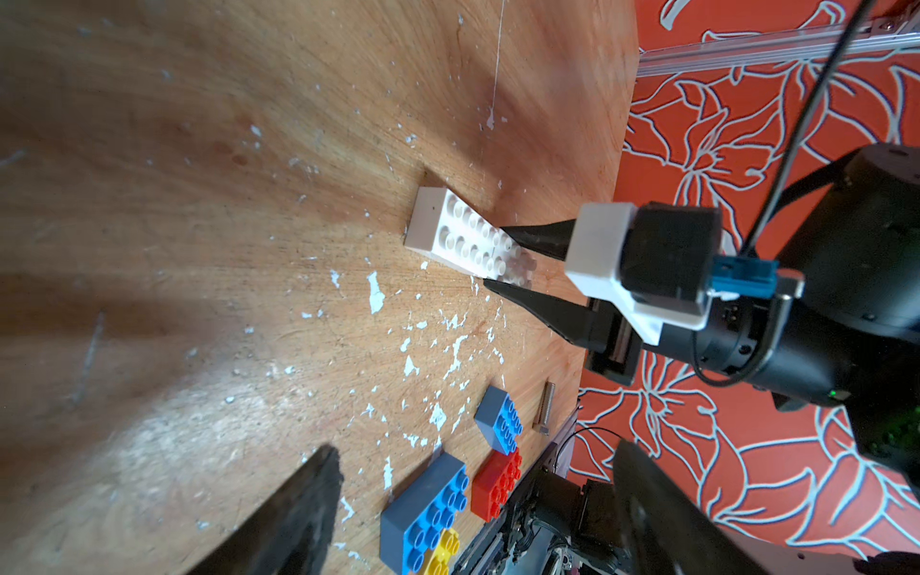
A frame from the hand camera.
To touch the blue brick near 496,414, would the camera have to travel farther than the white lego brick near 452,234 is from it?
yes
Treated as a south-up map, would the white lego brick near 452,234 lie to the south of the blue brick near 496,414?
yes
